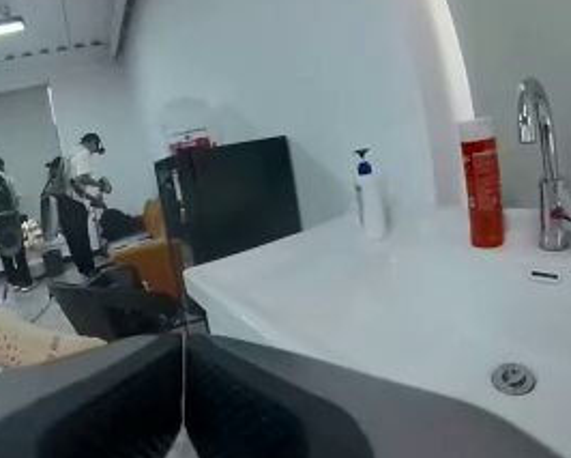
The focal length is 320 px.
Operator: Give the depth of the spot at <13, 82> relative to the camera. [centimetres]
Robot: 247.8cm
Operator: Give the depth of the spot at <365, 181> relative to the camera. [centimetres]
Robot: 72.7cm
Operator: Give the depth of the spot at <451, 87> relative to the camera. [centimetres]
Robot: 73.0cm
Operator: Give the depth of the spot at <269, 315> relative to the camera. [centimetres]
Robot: 48.7cm
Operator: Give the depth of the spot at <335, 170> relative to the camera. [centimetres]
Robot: 96.3cm
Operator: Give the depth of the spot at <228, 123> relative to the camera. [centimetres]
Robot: 145.7cm
